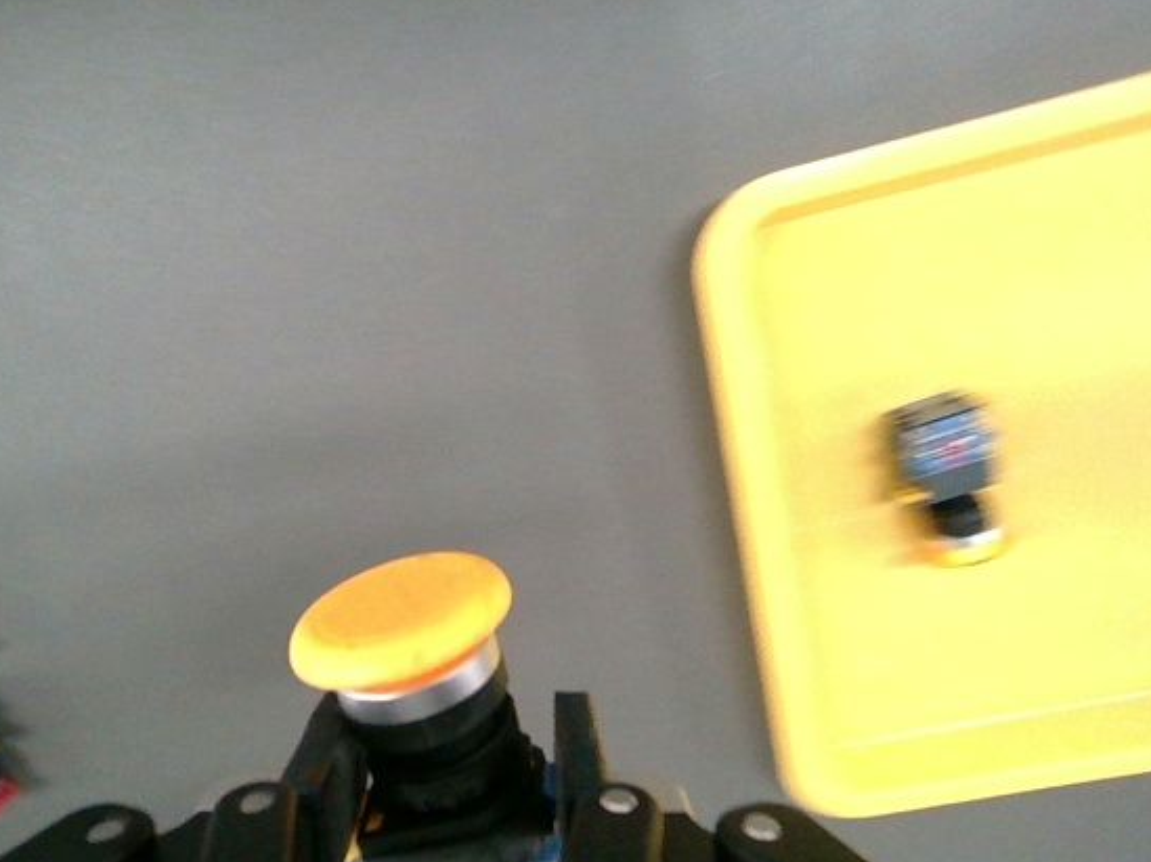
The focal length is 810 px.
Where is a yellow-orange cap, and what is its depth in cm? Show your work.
Pixel: (416, 615)
Endpoints: (297, 670), (505, 576)
Size in pixels = sqrt((505 - 297)^2 + (670 - 576)^2) = 228 px
Actual size: about 3.9 cm
Depth = focal length * actual size / size in pixels = 810 * 3.9 / 228 = 13.9 cm
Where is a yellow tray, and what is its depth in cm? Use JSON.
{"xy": [980, 254], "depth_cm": 35.7}
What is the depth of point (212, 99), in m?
0.36
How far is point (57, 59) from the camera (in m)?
0.35
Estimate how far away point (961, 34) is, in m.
0.33
